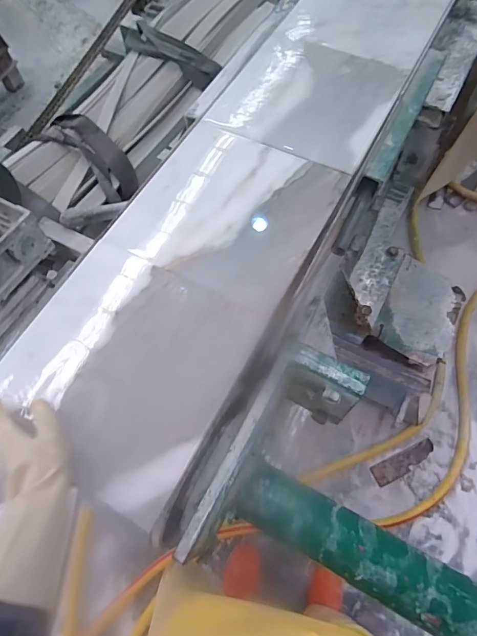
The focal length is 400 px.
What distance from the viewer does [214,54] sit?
98.7 cm

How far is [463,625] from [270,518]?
0.262m

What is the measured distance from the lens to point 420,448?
3.966ft

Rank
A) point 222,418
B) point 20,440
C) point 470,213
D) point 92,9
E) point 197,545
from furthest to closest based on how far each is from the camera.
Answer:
point 92,9 → point 470,213 → point 222,418 → point 197,545 → point 20,440

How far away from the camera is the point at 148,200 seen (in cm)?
67.0

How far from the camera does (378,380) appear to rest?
1043 mm

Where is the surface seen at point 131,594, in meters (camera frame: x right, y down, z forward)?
(-0.282, 0.726, 1.060)

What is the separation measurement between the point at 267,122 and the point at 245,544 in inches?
40.71

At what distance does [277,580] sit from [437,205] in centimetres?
139.0

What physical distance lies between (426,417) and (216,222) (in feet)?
3.146

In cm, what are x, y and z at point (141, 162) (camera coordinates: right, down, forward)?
(-22.9, -36.8, 95.3)

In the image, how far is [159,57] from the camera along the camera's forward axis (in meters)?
0.987

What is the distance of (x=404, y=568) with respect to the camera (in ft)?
1.752

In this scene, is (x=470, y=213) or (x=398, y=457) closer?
(x=398, y=457)

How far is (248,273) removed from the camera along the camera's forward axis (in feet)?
2.009

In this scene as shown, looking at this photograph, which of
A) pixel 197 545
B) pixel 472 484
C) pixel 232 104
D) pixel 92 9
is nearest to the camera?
pixel 197 545

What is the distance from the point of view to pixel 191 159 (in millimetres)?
705

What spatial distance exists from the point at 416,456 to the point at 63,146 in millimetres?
1274

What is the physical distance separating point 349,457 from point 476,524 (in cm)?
37.5

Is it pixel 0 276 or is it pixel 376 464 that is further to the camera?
pixel 376 464

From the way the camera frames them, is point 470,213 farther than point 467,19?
Yes

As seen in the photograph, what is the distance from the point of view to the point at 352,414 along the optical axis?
4.127 ft

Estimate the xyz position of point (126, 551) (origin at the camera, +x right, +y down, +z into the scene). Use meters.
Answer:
(-0.303, 0.632, 1.092)
